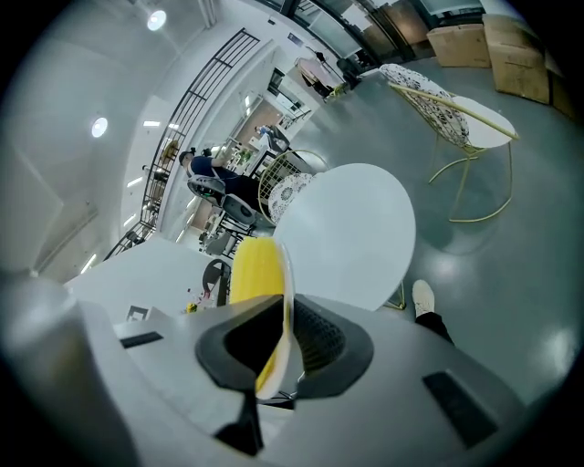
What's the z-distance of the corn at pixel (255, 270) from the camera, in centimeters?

Somewhere near 12.1 cm.

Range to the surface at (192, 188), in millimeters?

Roughly 1342 mm from the viewpoint.

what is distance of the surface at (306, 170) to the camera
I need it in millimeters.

About 2337 mm from the camera.

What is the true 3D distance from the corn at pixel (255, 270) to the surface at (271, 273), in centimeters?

Roughly 1.5 cm in a straight line.

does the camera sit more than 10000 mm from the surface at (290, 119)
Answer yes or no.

No

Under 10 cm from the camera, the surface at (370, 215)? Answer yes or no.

No

